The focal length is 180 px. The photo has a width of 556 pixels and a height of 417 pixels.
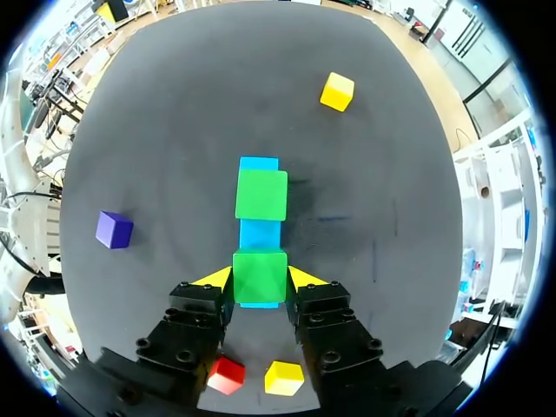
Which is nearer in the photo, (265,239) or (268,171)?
(268,171)

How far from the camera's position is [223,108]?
7.13 inches

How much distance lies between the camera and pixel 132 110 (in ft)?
0.601

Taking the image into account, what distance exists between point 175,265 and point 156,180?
89mm

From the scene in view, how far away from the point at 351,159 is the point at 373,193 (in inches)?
1.67

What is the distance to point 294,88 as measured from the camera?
0.614 ft

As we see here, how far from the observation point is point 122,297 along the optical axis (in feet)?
0.477

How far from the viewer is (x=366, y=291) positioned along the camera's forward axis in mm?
152

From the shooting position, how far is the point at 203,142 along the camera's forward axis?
6.86 inches

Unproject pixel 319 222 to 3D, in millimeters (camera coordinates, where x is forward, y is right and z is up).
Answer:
(163, 49, -19)

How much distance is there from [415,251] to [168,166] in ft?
0.970

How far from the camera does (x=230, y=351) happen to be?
0.141m

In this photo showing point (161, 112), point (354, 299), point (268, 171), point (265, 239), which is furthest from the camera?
point (161, 112)

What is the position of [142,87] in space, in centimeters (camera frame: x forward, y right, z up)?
(19.0, -18.9, 17.6)

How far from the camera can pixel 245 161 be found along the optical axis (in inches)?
5.55

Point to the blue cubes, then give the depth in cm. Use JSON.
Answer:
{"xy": [259, 233], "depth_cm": 13.2}

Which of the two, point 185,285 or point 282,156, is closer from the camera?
point 185,285

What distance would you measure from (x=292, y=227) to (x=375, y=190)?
3.89 inches
